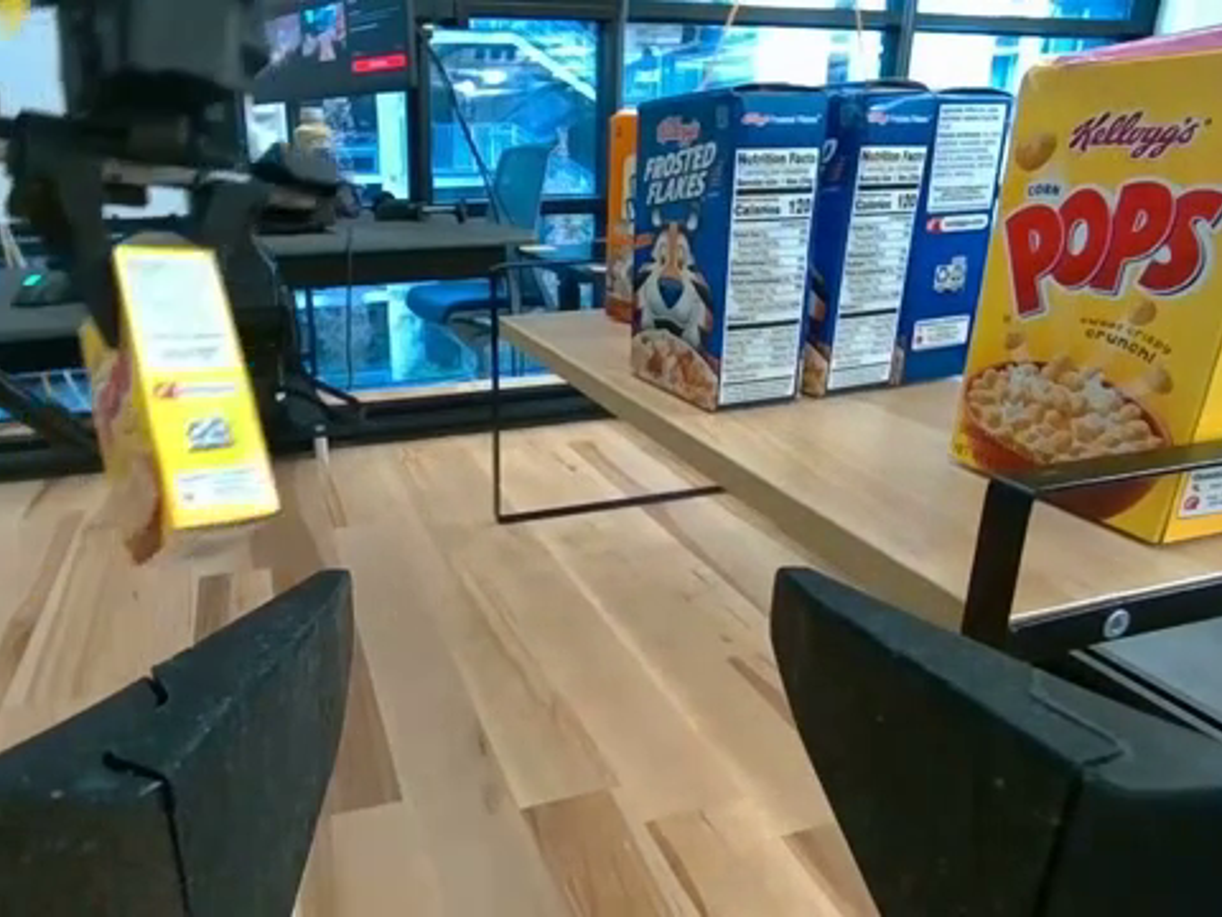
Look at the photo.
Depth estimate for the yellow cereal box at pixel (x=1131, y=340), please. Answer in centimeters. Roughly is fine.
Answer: around 21 cm
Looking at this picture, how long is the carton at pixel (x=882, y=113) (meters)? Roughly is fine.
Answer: around 0.12 m
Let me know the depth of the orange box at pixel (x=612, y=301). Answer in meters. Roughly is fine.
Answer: around 0.52 m
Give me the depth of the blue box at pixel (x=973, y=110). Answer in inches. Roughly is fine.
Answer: around 13 in
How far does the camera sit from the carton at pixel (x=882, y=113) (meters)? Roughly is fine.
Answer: around 0.31 m
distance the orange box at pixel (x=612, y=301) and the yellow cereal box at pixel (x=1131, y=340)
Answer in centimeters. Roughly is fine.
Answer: around 33 cm
